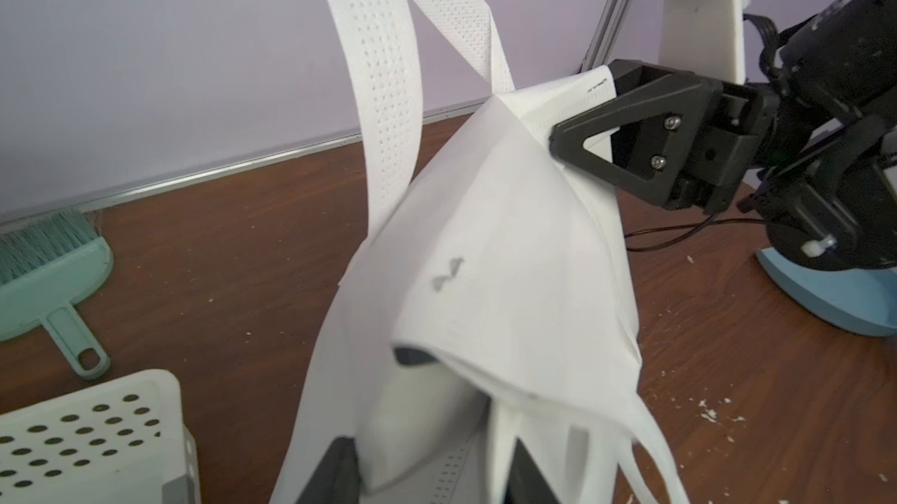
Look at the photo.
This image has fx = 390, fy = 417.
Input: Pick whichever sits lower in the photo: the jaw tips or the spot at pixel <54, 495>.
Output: the spot at pixel <54, 495>
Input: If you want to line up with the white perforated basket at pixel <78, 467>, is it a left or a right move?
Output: left
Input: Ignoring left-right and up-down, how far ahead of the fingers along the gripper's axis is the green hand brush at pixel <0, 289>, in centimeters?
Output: 21.0
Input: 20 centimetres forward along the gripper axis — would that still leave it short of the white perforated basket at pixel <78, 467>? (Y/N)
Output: N
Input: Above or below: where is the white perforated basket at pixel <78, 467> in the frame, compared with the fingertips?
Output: below
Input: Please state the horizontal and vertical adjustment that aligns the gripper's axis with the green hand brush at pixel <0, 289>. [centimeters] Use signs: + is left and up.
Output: 36.2, -11.1
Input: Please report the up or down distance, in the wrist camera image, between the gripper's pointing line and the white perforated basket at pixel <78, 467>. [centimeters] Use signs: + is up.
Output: -15.4
